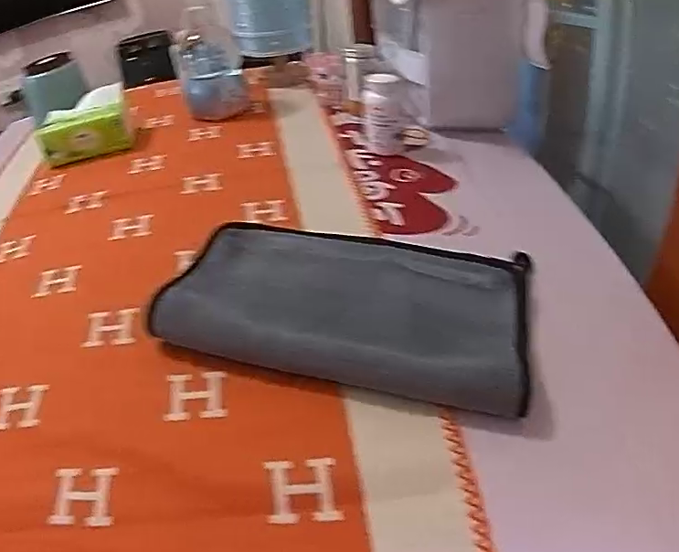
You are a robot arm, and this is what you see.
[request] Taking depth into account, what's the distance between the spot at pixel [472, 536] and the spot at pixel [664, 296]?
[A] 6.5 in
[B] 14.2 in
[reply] [B]
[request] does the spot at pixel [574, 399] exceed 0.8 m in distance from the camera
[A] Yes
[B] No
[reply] [B]
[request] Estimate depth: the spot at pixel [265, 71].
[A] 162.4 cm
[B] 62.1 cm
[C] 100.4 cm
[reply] [C]
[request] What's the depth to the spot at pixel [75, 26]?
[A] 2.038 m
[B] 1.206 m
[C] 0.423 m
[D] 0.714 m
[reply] [A]
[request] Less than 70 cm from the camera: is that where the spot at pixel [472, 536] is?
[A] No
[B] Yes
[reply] [B]
